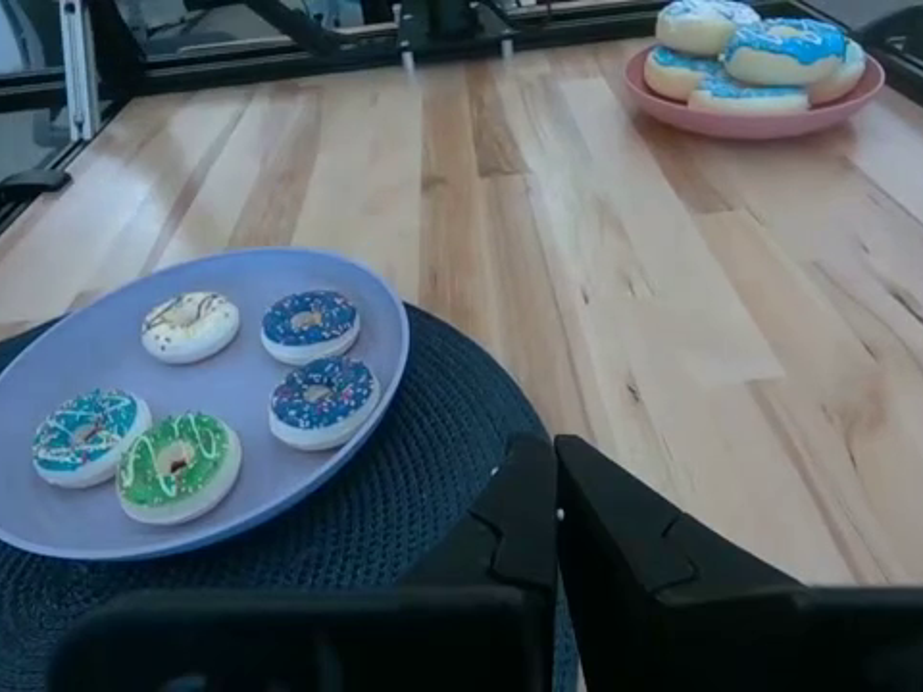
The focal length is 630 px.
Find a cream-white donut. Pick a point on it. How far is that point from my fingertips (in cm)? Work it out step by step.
Where the fingertips would meet: at (550, 455), depth ≈ 10.9 cm
Cream-white donut: at (189, 327), depth ≈ 31.9 cm
Ahead = object depth - fingertip depth = 31.9 - 10.9 = 21.0 cm
Right of the fingertips ≈ -16.5 cm
Down from the fingertips ≈ -2.9 cm
Total distance = √(ahead² + right² + down²) = √(21.0² + (-16.5)² + (-2.9)²) = 26.9 cm
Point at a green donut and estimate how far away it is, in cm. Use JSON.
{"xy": [179, 462], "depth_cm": 25.2}
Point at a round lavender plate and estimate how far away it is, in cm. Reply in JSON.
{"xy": [60, 521], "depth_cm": 24.3}
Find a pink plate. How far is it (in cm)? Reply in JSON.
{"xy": [723, 125], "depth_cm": 45.3}
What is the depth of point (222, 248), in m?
0.422
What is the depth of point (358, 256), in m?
0.399
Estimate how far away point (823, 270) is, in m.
0.346
